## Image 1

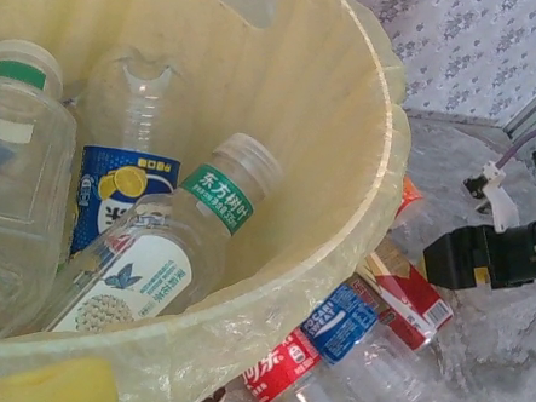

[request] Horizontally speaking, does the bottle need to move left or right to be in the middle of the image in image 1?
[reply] right
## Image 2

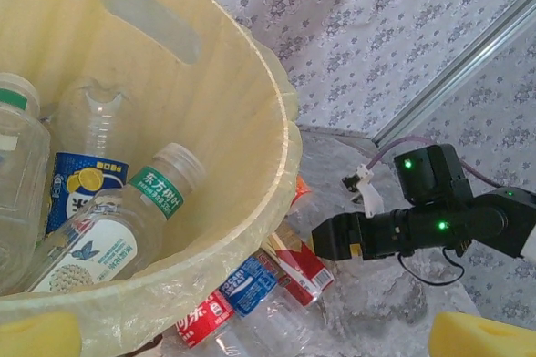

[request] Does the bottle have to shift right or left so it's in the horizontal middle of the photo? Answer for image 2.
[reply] right
